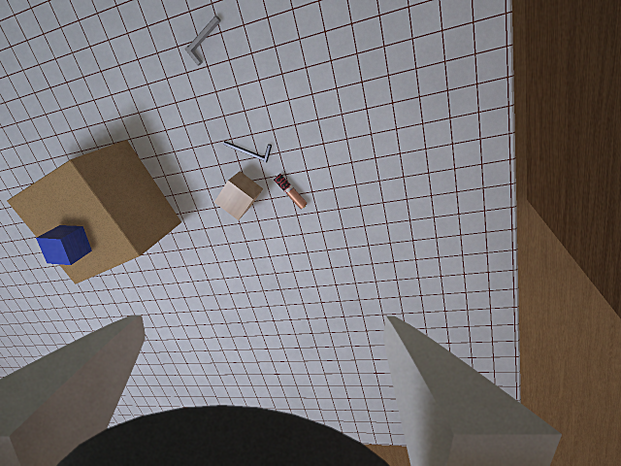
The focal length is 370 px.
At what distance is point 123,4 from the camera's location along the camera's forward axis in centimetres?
36.2

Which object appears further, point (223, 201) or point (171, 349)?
point (171, 349)

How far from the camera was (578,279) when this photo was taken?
1.290 metres

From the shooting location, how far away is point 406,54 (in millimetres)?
328

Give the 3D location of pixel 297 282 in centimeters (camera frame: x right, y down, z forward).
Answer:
(-1.6, 6.1, 46.6)

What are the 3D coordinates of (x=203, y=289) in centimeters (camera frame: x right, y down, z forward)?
(-14.6, 7.7, 50.6)

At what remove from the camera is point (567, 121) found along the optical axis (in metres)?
0.814

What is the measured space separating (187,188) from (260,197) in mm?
90

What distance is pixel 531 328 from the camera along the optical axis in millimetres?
1417

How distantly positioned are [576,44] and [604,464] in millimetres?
1836

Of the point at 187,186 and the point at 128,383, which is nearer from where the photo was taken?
the point at 187,186

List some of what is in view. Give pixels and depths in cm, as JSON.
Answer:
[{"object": "block", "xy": [238, 195], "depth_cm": 39.1}, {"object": "box", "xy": [101, 207], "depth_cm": 37.1}, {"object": "cube", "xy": [64, 245], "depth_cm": 36.6}, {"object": "battery", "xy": [290, 191], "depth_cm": 40.1}, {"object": "hex key", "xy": [250, 152], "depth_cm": 39.8}]

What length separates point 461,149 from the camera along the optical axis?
1.161ft

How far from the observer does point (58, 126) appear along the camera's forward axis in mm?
440

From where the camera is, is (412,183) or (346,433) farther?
(346,433)

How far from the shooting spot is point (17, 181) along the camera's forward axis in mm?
491

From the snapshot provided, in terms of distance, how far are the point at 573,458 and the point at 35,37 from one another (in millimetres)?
2292

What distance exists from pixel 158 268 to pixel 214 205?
0.140 m
